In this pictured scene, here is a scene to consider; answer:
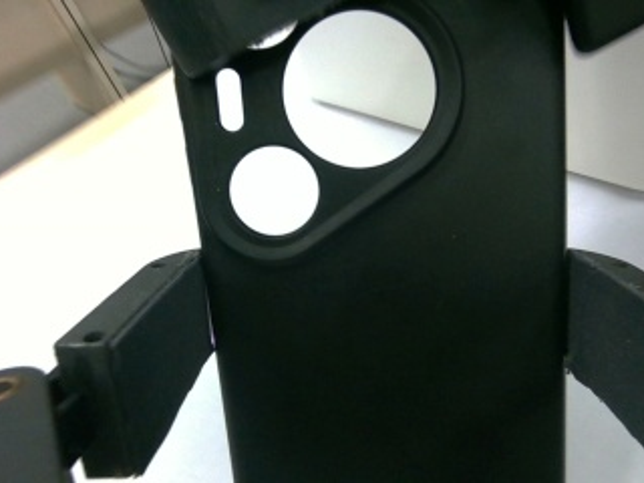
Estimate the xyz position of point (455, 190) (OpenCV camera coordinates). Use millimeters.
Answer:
(26, -10, 83)

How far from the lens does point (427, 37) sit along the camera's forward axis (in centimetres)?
8.1

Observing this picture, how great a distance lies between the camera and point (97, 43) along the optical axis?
1.484 m

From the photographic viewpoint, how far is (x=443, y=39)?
0.080 metres

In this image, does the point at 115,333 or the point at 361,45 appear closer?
the point at 115,333

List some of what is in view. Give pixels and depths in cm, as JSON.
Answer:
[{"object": "case", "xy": [385, 333], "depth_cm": 8.5}]

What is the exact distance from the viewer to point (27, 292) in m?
0.278

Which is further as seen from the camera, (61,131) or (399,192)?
(61,131)

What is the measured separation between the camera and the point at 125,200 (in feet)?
1.059

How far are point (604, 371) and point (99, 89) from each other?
1.842 m

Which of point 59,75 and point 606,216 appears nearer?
point 606,216

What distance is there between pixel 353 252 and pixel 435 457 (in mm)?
44

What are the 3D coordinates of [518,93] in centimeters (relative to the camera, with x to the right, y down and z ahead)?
(3.7, -2.8, 8.1)

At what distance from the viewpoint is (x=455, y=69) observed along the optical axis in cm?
8.0

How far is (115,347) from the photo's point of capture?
0.065m

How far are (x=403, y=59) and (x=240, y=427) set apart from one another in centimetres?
24.0

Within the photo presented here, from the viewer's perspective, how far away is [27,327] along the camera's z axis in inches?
10.19

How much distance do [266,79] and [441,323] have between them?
5.8cm
